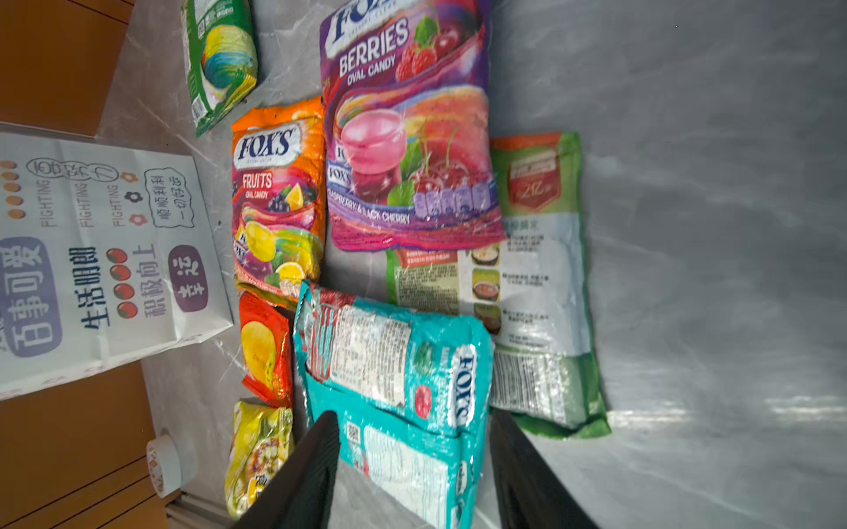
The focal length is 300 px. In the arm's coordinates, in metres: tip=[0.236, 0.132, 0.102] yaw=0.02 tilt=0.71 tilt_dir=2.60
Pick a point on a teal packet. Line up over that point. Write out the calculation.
Teal packet: pixel (394, 357)
Going straight down, the gripper lands at: (490, 349)
Gap right in the picture ≈ -0.051 m
Gap up in the picture ≈ -0.011 m
Picture right, in the arm's axes = (cos(yaw), sin(yaw)) = (cos(0.02), sin(0.02)) = (1.000, 0.020)
Picture up, in the arm's axes = (-sin(yaw), cos(yaw)) = (-0.020, 1.000)
Move = gap right · picture right + gap up · picture up = -0.051 · (1.000, 0.020) + (-0.011) · (-0.020, 1.000) = (-0.051, -0.012) m
Target = tip + move = (0.236, 0.132) + (-0.051, -0.012) = (0.185, 0.120) m
Distance to move = √((-0.051)² + (-0.012)²) = 0.052 m
Lined up to begin with (within 0.02 m)? 0.052 ≥ 0.02, so no
